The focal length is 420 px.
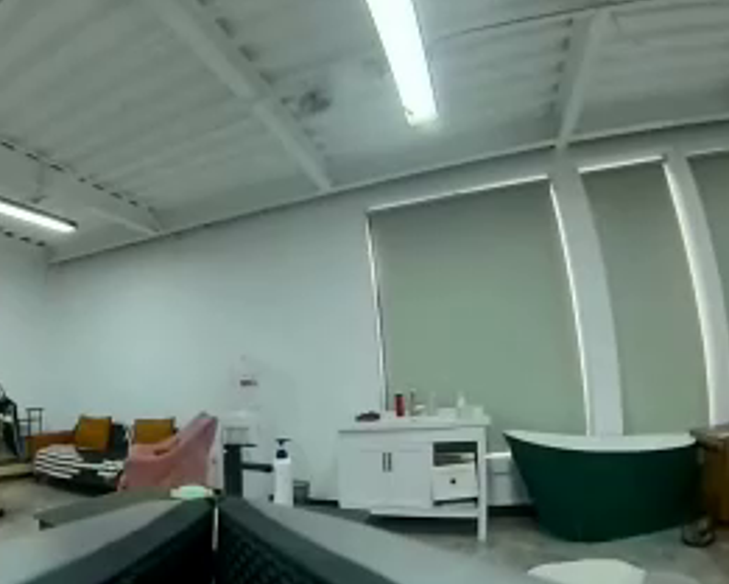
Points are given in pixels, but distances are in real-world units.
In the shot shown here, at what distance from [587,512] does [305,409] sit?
212.1cm

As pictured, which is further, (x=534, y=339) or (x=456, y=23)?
(x=534, y=339)

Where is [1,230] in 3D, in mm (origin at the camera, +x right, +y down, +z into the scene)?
(-3952, -736, 3509)

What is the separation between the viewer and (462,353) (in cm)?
333.6

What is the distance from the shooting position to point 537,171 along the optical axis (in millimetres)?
3422

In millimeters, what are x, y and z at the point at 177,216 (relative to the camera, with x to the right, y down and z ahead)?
(-1768, -752, 3758)

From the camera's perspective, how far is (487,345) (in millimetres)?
3318

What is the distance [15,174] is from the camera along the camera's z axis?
224.9cm

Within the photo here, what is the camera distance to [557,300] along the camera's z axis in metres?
3.295

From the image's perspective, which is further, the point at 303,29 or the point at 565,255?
the point at 565,255

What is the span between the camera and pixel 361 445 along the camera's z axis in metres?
2.766

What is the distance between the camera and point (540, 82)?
273.7 centimetres

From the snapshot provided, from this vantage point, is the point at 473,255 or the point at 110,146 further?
the point at 473,255

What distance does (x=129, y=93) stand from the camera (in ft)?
6.874

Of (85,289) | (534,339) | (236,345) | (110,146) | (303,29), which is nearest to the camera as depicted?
(303,29)

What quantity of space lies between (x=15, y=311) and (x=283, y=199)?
3.378m

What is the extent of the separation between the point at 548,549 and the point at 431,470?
0.834m

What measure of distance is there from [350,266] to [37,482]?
144.50 inches

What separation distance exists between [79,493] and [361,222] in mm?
3517

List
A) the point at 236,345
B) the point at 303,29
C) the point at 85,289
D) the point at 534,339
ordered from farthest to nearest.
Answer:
the point at 85,289 → the point at 236,345 → the point at 534,339 → the point at 303,29

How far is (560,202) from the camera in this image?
3325mm

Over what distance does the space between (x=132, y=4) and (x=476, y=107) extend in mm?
2299

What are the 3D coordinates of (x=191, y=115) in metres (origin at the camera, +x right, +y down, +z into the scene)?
(-1.067, -1.171, 2.469)
